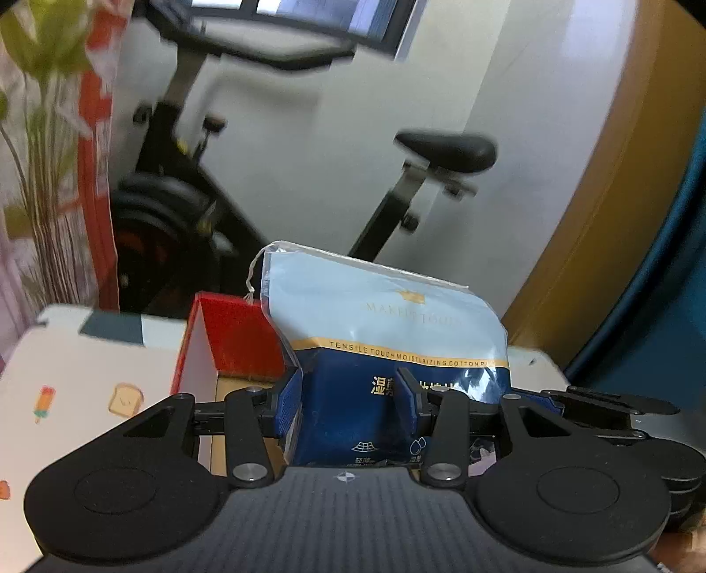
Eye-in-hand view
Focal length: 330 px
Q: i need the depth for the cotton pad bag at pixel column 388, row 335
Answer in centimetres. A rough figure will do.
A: About 16 cm.
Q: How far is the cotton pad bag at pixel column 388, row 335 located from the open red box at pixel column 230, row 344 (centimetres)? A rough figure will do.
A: About 24 cm.
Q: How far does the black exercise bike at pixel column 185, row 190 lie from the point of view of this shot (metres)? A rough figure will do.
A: About 0.65 m.
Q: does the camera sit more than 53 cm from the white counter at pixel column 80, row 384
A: No.
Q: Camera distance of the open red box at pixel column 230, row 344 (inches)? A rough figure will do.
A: About 14 in.
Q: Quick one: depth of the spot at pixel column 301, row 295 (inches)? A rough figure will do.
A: About 6 in.
